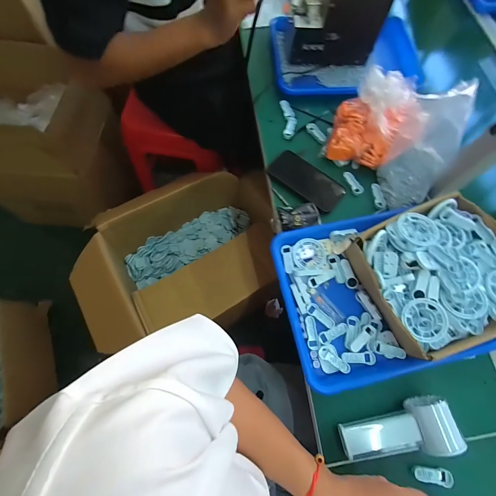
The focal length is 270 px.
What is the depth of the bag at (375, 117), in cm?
49.0
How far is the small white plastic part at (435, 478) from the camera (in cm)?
38.0
